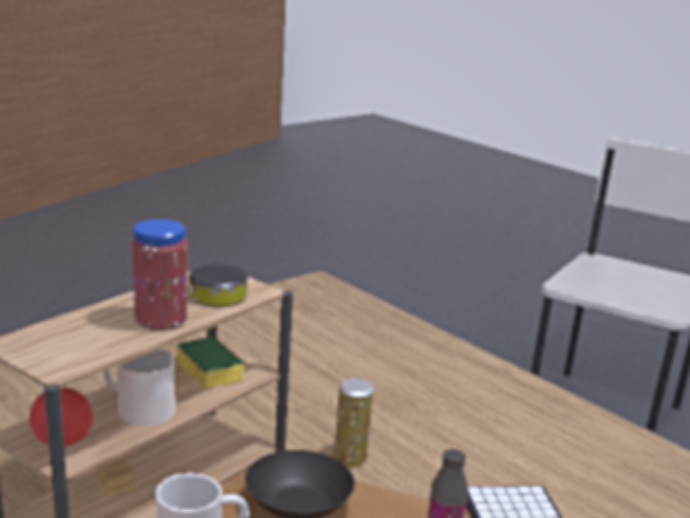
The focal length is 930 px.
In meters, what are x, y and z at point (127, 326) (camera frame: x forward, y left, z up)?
(1.221, 0.289, -0.089)

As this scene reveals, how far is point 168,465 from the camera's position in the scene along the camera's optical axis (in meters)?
1.389

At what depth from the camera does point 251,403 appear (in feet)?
5.261

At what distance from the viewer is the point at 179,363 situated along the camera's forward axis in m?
1.414

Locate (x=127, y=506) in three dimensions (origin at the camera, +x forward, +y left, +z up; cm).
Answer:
(128.2, 30.8, -35.0)

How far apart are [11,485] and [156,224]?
1.521 ft

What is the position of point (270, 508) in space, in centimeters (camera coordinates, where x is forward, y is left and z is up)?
(125.4, 10.2, -34.3)

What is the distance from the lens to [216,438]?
57.94 inches

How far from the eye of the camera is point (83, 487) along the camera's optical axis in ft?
4.318

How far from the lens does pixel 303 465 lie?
1.384 meters

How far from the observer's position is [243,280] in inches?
51.60

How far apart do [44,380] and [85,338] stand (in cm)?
11.9

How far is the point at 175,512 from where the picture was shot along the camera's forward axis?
114.3 cm

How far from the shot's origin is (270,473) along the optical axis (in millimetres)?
1363
